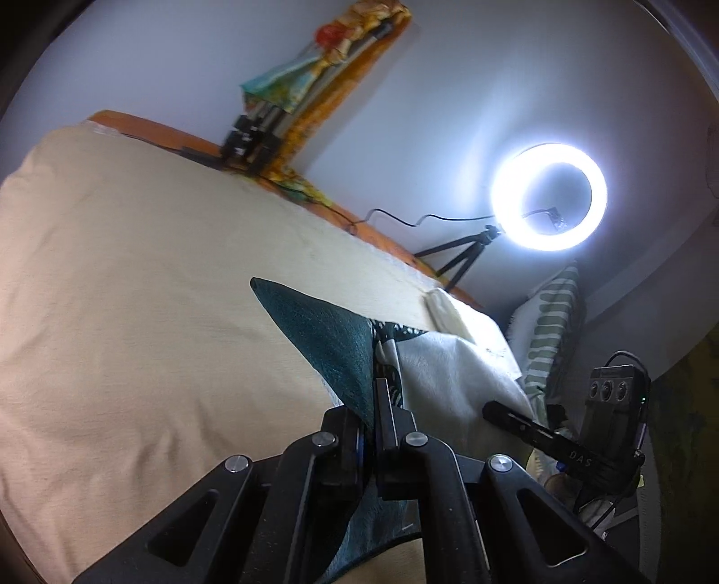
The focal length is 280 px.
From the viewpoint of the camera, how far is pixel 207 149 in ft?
0.995

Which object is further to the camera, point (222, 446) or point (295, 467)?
point (222, 446)

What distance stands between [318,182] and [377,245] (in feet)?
0.533

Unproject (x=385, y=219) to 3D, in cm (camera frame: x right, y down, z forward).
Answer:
(4.9, -17.7, 53.3)

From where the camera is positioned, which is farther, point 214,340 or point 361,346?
point 214,340

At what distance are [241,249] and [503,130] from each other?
48.5cm

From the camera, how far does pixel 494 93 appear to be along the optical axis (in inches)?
12.58

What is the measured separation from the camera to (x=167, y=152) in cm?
23.8

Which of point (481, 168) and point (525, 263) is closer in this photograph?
point (481, 168)

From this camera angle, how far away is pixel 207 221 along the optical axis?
0.241 meters

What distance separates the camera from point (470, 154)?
0.425m

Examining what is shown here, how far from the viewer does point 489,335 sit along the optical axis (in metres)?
0.540

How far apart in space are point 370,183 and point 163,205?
1.163ft

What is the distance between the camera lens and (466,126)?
0.377m

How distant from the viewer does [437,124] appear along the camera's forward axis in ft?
1.232

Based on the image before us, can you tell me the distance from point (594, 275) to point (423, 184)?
3.166 ft

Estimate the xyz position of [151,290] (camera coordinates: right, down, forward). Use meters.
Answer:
(-0.161, -0.013, 0.166)
